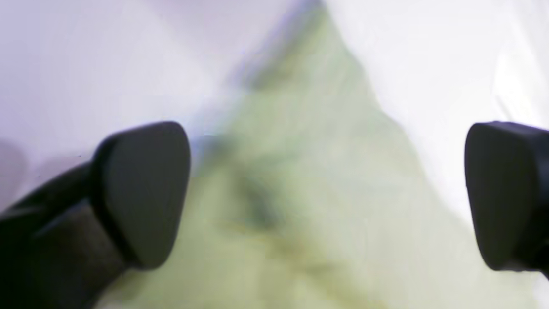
which farther the spot at pixel (384, 132) or the spot at pixel (290, 127): the spot at pixel (384, 132)
camera-to-spot at pixel (247, 64) distance: 23cm
depth at the spot at pixel (129, 253): 8cm
